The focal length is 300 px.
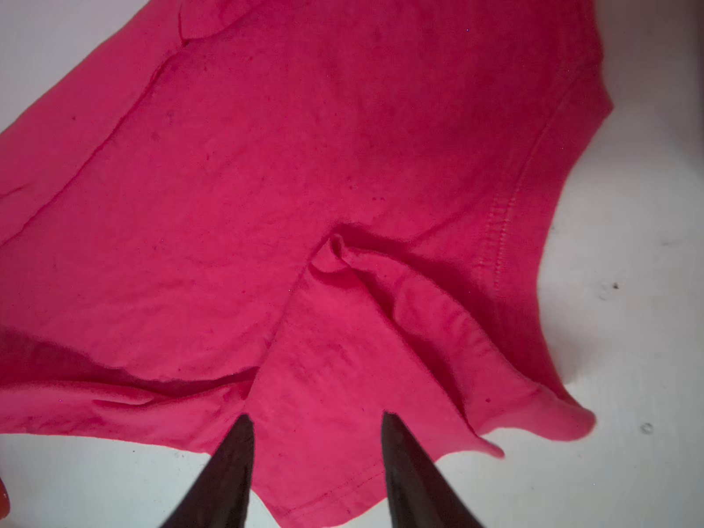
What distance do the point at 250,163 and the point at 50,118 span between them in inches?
8.67

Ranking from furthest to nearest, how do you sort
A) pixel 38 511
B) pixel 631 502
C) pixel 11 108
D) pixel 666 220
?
pixel 38 511, pixel 11 108, pixel 631 502, pixel 666 220

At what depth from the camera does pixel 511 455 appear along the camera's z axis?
19.1 centimetres

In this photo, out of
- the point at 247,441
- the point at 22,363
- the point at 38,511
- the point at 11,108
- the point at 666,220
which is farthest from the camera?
the point at 38,511

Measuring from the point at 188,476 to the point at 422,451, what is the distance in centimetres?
30.6

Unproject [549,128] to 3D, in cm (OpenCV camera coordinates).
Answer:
(9.4, -6.2, 15.7)

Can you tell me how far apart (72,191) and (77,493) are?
0.364 metres

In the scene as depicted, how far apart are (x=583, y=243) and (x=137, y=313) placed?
33.2cm

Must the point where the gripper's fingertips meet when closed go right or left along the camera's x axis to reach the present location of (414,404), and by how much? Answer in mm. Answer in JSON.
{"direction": "right", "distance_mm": 51}

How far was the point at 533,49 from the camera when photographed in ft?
0.500

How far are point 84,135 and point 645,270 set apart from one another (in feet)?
1.309

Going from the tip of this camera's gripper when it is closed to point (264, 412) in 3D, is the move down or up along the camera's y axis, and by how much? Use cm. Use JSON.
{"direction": "down", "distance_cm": 6.0}

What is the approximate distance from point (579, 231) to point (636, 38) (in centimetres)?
7.9

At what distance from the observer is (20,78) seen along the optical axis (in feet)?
0.802

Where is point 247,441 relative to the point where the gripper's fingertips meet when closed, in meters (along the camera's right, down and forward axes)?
(-0.017, -0.002, -0.012)

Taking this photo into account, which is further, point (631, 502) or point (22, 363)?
point (22, 363)

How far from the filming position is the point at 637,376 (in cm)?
16.8

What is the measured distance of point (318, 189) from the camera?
7.46 inches

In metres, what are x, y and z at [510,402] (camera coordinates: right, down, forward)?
(0.084, 0.070, 0.173)

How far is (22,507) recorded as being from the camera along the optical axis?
39.2 cm

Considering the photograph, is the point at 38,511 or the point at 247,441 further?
the point at 38,511

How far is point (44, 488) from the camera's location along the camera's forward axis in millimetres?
362

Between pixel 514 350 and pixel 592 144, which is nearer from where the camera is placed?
pixel 592 144

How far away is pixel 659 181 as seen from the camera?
0.152 metres

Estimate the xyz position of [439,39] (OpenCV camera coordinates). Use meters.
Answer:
(0.044, -0.109, 0.160)

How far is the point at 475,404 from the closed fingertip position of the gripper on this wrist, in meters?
0.124

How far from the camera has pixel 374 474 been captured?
215 mm
